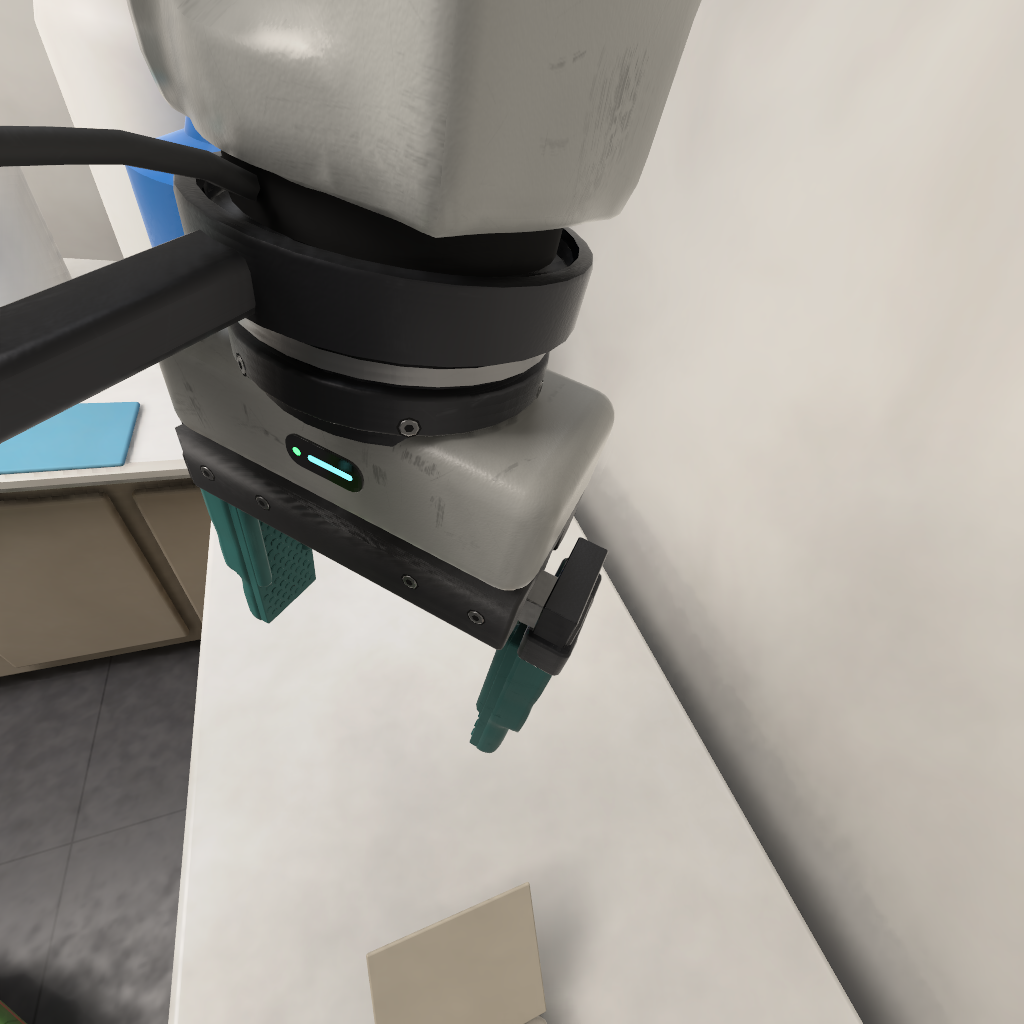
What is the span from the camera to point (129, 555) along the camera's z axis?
1119mm

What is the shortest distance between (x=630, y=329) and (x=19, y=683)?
199.9 centimetres

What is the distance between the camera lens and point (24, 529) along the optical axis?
98.1 cm

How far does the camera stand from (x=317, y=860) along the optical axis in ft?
1.821

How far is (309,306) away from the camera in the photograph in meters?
0.062

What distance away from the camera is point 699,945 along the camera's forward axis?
56.7 cm

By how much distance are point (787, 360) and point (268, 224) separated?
760mm

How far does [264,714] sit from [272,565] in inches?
23.67

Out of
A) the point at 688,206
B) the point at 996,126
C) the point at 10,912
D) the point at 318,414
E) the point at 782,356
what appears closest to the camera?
the point at 318,414

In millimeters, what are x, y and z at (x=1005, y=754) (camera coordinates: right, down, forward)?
(524, 257, 494)

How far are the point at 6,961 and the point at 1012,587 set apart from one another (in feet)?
6.409

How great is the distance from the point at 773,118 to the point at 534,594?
0.851 m

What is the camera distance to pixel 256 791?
0.590 metres

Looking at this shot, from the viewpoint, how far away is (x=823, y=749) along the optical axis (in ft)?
2.257

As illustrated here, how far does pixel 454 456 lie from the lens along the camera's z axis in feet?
0.271

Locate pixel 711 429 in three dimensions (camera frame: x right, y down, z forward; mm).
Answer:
(348, -144, 811)

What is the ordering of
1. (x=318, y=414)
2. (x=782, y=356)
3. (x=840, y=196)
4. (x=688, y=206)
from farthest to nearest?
1. (x=688, y=206)
2. (x=782, y=356)
3. (x=840, y=196)
4. (x=318, y=414)

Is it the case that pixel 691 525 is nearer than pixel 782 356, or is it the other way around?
pixel 782 356

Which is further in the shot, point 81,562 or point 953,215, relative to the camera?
point 81,562

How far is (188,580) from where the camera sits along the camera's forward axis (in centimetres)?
124.2

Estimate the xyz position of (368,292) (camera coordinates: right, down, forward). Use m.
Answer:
(-0.019, -0.028, 0.060)

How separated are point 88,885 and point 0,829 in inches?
11.14

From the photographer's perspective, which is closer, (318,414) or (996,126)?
(318,414)
